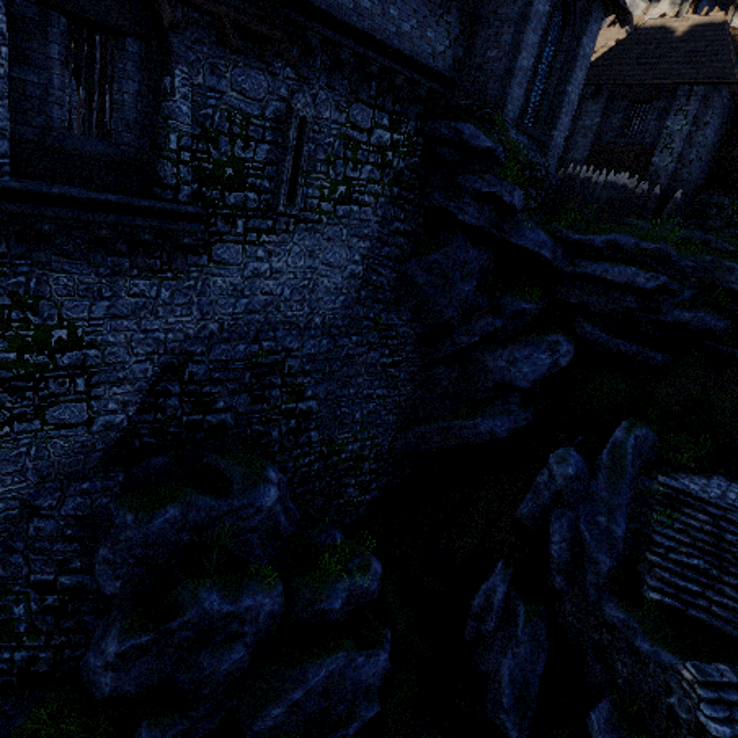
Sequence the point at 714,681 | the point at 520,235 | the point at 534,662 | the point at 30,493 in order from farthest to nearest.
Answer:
the point at 520,235 → the point at 534,662 → the point at 714,681 → the point at 30,493

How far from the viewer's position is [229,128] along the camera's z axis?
1107cm

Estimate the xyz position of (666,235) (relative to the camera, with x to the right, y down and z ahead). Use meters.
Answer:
(10.23, -4.59, 19.58)

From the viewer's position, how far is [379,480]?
61.1 feet

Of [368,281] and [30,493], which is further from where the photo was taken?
[368,281]

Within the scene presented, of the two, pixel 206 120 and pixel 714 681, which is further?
pixel 714 681

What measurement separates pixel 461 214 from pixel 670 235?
8413mm

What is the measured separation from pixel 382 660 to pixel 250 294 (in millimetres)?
10063

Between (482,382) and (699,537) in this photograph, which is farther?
(482,382)

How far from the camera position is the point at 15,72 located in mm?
8285

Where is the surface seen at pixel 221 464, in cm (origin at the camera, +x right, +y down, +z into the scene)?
(-353, 226, 1197)

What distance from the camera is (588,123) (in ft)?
88.0

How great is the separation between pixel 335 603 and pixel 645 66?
86.8ft

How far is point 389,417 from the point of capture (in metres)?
18.2

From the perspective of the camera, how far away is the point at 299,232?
44.2 feet

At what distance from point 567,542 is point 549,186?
13764 mm

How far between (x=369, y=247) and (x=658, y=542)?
457 inches

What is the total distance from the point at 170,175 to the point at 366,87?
19.2 feet

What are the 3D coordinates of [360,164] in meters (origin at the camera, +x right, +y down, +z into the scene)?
(-0.32, -5.45, 14.23)

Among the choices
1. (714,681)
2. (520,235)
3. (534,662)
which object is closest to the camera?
(714,681)

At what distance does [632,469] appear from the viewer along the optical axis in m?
16.7

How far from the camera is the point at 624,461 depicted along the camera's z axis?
16.4 metres

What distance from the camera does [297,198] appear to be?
12886mm
